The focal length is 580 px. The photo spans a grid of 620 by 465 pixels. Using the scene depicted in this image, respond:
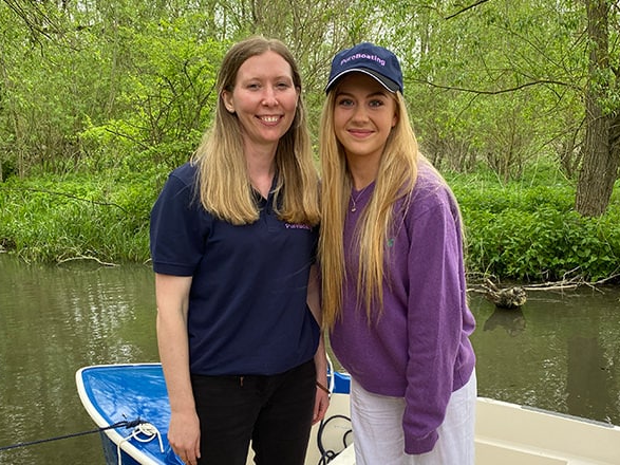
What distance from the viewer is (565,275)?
24.2 ft

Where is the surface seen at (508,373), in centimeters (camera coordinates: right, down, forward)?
(174, 124, 508)

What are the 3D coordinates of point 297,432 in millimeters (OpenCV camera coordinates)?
(-39, 620, 1807)

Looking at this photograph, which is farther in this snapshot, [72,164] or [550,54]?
[72,164]

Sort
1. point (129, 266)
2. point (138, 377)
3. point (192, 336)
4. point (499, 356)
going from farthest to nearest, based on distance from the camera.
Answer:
1. point (129, 266)
2. point (499, 356)
3. point (138, 377)
4. point (192, 336)

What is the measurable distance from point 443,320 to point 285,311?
46 centimetres

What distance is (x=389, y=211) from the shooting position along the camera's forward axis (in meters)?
1.45

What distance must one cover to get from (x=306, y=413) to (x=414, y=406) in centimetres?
49

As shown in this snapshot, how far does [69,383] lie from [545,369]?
4.23 metres

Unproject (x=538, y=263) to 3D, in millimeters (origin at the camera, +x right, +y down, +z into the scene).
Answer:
(2959, 404, 7503)

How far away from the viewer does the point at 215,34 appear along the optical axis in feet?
40.5

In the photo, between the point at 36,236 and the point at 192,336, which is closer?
the point at 192,336

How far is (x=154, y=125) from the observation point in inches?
386

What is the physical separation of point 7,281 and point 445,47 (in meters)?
7.30

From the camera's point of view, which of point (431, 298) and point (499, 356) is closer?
point (431, 298)

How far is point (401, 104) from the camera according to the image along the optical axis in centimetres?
156

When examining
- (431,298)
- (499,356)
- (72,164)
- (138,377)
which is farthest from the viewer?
(72,164)

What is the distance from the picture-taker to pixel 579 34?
7.07 metres

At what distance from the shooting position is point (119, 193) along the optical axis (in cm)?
1122

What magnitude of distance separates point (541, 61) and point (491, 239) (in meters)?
2.73

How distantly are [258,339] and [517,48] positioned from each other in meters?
8.06

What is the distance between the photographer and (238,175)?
5.29 ft

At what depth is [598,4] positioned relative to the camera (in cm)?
633
